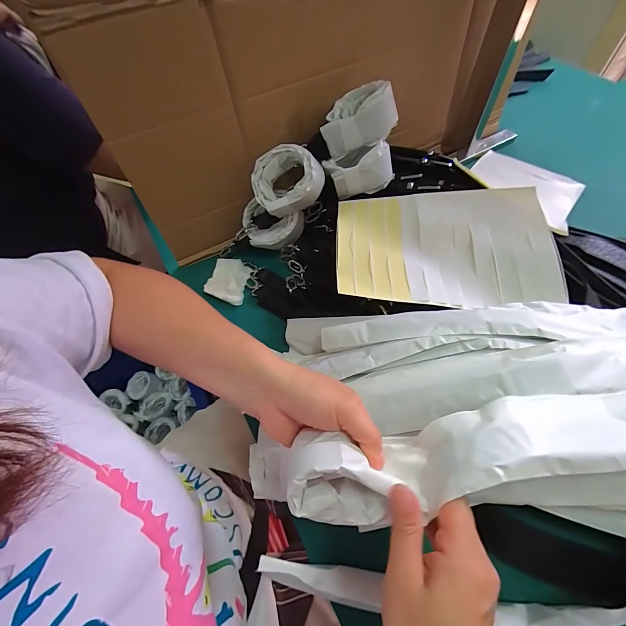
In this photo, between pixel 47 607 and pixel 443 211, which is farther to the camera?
pixel 443 211

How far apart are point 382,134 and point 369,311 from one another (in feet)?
0.90

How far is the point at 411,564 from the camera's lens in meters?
0.20

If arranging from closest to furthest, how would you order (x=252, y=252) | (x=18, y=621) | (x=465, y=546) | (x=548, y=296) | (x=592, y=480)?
1. (x=18, y=621)
2. (x=465, y=546)
3. (x=592, y=480)
4. (x=548, y=296)
5. (x=252, y=252)

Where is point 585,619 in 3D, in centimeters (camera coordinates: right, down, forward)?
(21.9, 24.6, 25.4)

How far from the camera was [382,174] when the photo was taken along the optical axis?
0.47 metres

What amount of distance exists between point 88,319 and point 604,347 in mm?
449

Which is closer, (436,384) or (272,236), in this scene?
(436,384)

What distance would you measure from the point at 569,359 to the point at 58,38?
54.8cm

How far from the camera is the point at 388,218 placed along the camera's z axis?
470 mm

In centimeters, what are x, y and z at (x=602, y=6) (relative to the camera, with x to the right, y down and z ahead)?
(106.7, -113.3, 116.7)

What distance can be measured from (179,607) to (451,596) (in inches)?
6.27

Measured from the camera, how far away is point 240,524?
373 millimetres

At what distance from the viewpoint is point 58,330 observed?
22.7cm

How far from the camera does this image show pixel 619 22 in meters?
1.26

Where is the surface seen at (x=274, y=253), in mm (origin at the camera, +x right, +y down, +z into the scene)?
(-64, -99, 527)

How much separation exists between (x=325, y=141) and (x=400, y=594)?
507 millimetres

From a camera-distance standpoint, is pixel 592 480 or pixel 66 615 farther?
pixel 592 480

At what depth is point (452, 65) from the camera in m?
0.57

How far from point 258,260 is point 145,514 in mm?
393

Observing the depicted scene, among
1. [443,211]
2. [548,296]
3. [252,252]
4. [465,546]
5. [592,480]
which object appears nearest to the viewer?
[465,546]

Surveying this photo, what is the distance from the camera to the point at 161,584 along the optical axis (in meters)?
0.19

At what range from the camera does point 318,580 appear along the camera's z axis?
0.28 meters
